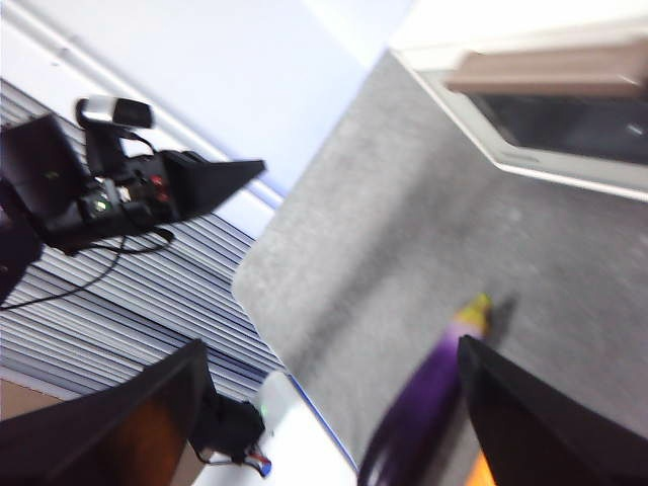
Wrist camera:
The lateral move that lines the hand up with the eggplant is 84 millimetres to the right.
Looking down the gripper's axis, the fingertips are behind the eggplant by 209 millimetres.
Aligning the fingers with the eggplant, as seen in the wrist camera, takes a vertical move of 189 millimetres down.
